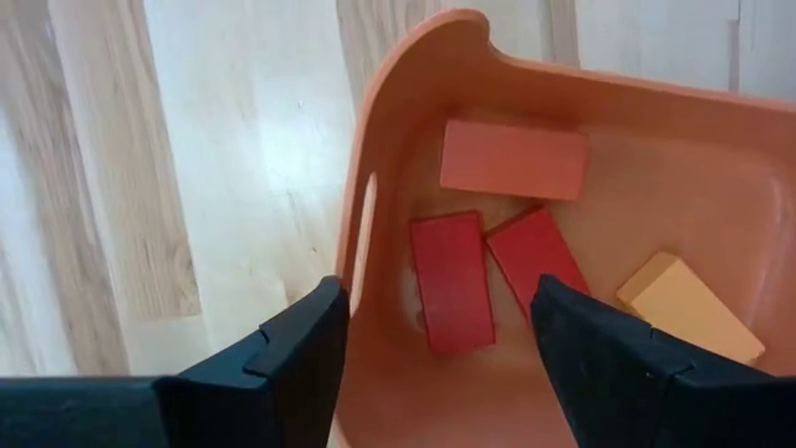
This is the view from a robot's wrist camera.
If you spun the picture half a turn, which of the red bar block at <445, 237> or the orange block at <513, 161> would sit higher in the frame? The red bar block
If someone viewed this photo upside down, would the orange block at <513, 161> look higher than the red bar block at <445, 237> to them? No
